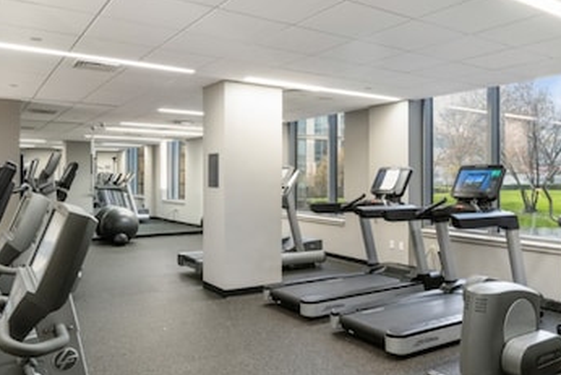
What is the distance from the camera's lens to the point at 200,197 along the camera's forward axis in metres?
13.1

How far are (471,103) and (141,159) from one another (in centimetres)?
1153

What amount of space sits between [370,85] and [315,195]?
393cm

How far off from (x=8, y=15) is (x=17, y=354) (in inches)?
124

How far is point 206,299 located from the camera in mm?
5773

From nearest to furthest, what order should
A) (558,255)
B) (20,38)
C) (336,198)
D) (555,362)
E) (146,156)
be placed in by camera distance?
(555,362) < (20,38) < (558,255) < (336,198) < (146,156)

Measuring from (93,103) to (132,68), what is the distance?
257 cm

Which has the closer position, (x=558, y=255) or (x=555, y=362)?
(x=555, y=362)

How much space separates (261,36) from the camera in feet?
13.3

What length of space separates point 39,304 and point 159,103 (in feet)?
21.1

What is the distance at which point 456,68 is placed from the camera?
510 centimetres

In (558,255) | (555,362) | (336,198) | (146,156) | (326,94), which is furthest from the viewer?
(146,156)

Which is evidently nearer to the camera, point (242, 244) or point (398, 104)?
point (242, 244)

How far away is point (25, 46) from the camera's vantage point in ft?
14.8

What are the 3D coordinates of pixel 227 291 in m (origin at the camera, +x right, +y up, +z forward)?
(-0.62, -1.23, 5.84)

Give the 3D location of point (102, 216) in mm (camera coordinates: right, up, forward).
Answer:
(-3802, -622, 10602)

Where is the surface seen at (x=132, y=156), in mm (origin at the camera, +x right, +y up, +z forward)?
(-4921, 1033, 16381)

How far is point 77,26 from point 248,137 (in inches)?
98.7

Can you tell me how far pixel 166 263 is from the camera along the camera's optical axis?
8181 mm

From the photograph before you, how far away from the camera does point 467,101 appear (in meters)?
6.69

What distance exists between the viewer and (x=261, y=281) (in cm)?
611

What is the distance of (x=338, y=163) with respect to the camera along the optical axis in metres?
9.16
